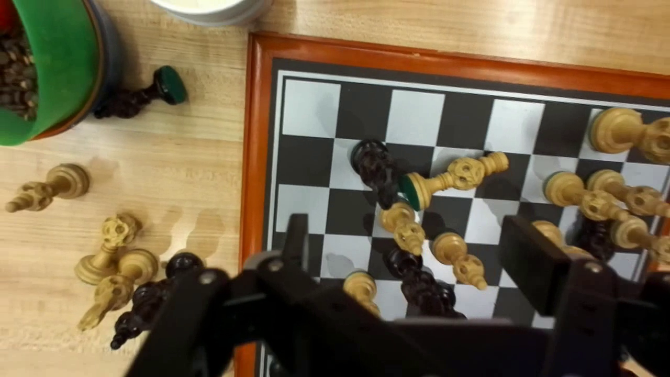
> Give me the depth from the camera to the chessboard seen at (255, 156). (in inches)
11.7 in
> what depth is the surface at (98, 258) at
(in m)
0.315 m
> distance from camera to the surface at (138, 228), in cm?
33.0 cm
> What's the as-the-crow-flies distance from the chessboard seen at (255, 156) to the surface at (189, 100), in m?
0.069 m
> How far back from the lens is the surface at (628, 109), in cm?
29.1 cm
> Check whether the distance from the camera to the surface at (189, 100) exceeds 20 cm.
yes
